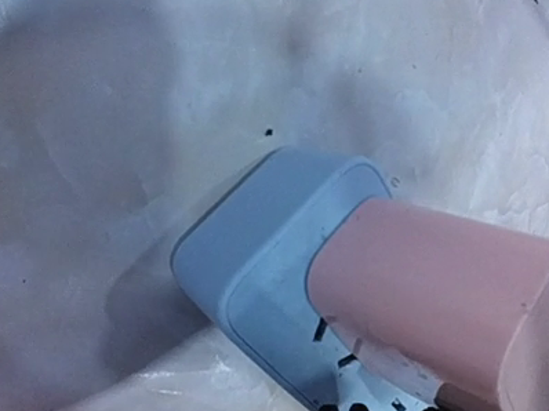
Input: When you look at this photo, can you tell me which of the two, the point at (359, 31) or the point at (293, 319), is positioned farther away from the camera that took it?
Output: The point at (359, 31).
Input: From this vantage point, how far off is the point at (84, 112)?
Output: 8.8 cm.
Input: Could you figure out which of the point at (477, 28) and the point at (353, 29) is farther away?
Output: The point at (477, 28).
